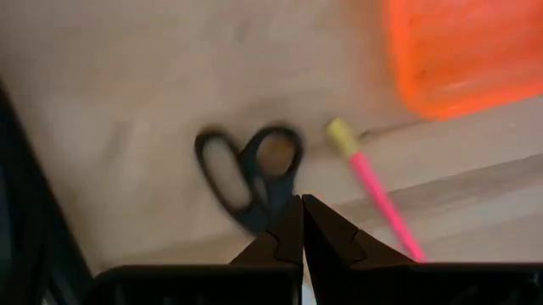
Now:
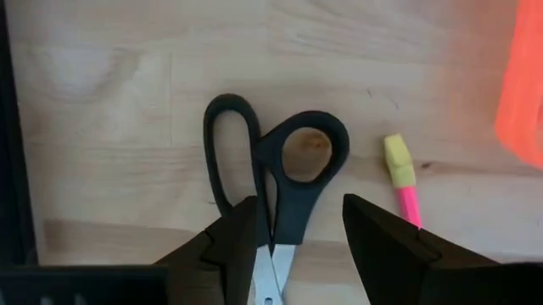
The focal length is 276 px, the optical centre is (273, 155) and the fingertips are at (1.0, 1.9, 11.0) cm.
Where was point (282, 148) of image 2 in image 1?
[256, 156]
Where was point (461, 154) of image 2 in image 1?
[386, 118]
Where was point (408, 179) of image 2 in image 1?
[352, 150]
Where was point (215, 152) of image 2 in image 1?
[210, 174]
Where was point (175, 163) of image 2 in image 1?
[183, 190]
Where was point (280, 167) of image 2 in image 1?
[260, 170]
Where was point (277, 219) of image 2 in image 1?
[270, 208]
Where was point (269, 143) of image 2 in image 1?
[247, 155]
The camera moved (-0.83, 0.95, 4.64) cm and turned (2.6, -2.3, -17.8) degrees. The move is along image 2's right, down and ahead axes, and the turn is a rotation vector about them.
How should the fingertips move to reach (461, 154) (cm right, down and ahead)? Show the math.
Same point in image 1: (386, 118)
Lens distortion: small
Without the rotation = (386, 118) rotated by (-2.6, 2.3, 17.8) degrees = (403, 168)
Shift in x = 403 - 461 = -58 px
Pixels from centre = 403 - 273 = 130 px
Depth = (focal length * move right - pixels from centre * move ahead) / shift = (276 * (-0.83) - 130 * 4.64) / (-58) = (-229.08 - 603.2) / (-58) = -832.28 / (-58) = 14.3 cm
Right of the camera ≈ 9.9 cm
Down from the camera ≈ 0.0 cm
From the fingertips = (right, down, depth) - fingertips = (9.9, 0.0, 14.3) - (1.0, 1.9, 11.0) = (8.9, -1.9, 3.3) cm
Between the fingers? no
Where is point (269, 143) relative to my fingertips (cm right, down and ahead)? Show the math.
Same point in image 1: (247, 155)
Lens distortion: small
Without the rotation = (247, 155) rotated by (-2.6, 2.3, 17.8) degrees = (257, 161)
Shift in y = 161 - 143 = 18 px
Pixels from centre = 161 - 155 = 6 px
Depth = (focal length * move down - pixels from centre * move ahead) / shift = (276 * 0.95 - 6 * 4.64) / 18 = (262.2 - 27.84) / 18 = 234.36 / 18 = 13.0 cm
Right of the camera = (x - centre x) * depth / focal length = (269 - 273) * 13.0 / 276 = -0.2 cm
Down from the camera = (y - centre y) * depth / focal length = (143 - 155) * 13.0 / 276 = -0.6 cm
From the fingertips = (right, down, depth) - fingertips = (-0.2, -0.6, 13.0) - (1.0, 1.9, 11.0) = (-1.2, -2.5, 2.0) cm
Between the fingers? no
